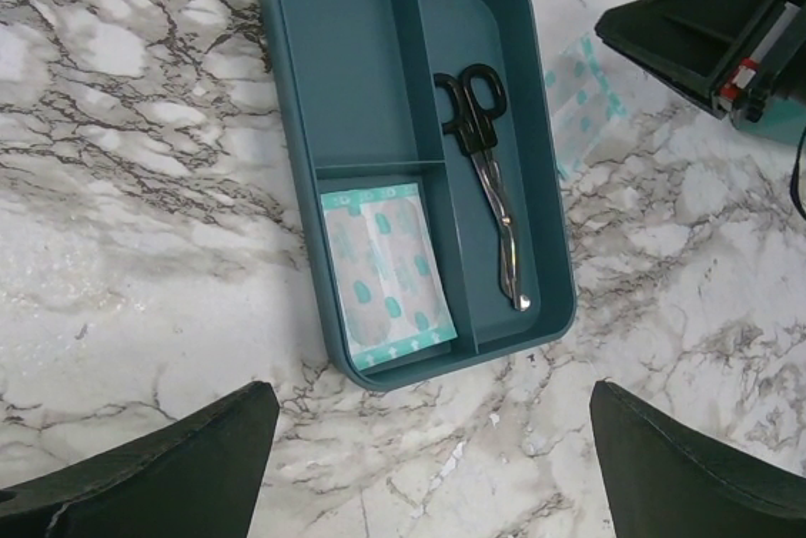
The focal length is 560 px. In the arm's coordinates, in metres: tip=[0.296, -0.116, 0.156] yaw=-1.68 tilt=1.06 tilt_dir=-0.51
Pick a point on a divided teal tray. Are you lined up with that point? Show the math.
Divided teal tray: at (360, 42)
Where the gripper would land if lowered vertically: (273, 378)
Offset right in the picture ≈ 0.038 m
Offset up in the picture ≈ 0.174 m
Picture right, in the arm's axes = (cos(yaw), sin(yaw)) = (cos(-1.68), sin(-1.68)) = (-0.109, -0.994)
Picture up, in the arm's axes = (-sin(yaw), cos(yaw)) = (0.994, -0.109)
Move = offset right * picture right + offset up * picture up = 0.038 * (-0.109, -0.994) + 0.174 * (0.994, -0.109) = (0.169, -0.057) m
Target = tip + move = (0.296, -0.116) + (0.169, -0.057) = (0.465, -0.173) m
Distance to move = sqrt(0.169^2 + (-0.057)^2) = 0.178 m
Lined up (within 0.02 m)? 0.178 >= 0.02, so no
